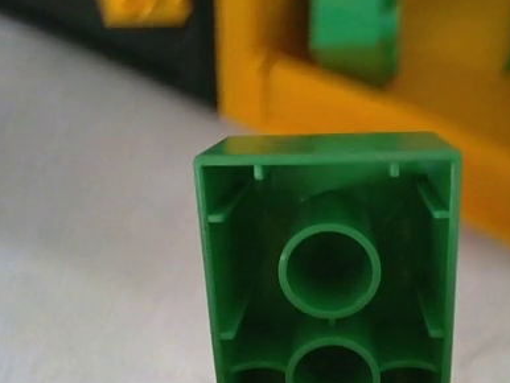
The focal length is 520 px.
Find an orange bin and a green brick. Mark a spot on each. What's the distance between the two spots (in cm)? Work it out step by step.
Orange bin: pixel (492, 145), depth: about 14.3 cm
Green brick: pixel (333, 297), depth: about 7.3 cm
Gap across the image: about 5.5 cm
Depth gap = 14.3 - 7.3 = 7.0 cm
Total distance = sqrt(gap across the image^2 + depth gap^2) = sqrt(5.5^2 + 7.0^2) = 8.9 cm
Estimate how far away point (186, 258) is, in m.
0.204
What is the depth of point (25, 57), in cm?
22.3
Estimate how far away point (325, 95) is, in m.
0.150
